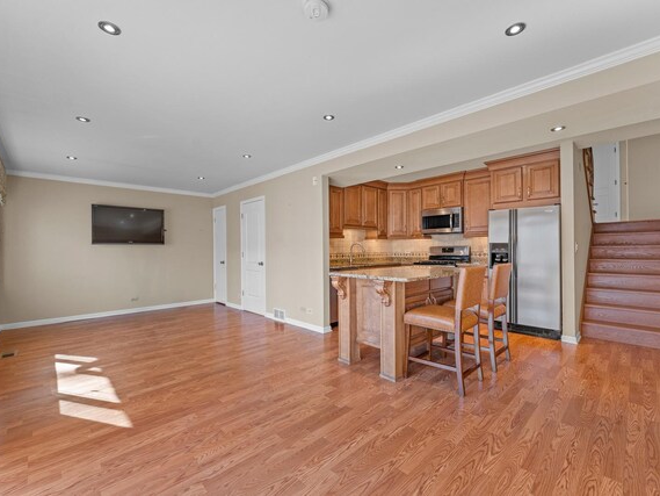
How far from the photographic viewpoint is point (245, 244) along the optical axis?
247 inches

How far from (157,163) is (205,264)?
294 centimetres

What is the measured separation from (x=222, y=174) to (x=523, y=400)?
17.1 ft

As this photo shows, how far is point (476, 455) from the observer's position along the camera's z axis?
183cm

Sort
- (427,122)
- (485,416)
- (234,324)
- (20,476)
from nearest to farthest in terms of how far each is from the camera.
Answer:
(20,476) → (485,416) → (427,122) → (234,324)

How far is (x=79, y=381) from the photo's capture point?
306 centimetres

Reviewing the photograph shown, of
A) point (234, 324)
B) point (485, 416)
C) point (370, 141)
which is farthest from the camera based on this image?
point (234, 324)

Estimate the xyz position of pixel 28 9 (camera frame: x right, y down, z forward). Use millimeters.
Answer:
(-1639, -1295, 1783)

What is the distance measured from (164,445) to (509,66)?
11.4ft

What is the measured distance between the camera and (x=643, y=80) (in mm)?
2062

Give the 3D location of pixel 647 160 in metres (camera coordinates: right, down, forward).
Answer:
(6.16, -1.68, 5.99)

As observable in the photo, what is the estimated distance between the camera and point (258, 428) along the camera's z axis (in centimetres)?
220

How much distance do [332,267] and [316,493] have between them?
3528mm

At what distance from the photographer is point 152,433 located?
2.17 m

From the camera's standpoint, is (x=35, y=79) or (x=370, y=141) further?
(x=370, y=141)

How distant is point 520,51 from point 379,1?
3.55 feet

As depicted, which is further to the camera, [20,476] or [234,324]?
[234,324]

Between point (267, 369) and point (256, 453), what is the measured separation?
51.7 inches

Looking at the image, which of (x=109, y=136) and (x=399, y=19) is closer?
(x=399, y=19)

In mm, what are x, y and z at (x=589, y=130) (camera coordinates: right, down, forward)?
(2424, -1091, 2900)

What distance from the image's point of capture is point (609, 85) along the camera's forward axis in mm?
2192

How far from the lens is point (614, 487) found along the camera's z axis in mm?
1545

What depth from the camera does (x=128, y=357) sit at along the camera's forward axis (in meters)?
3.71
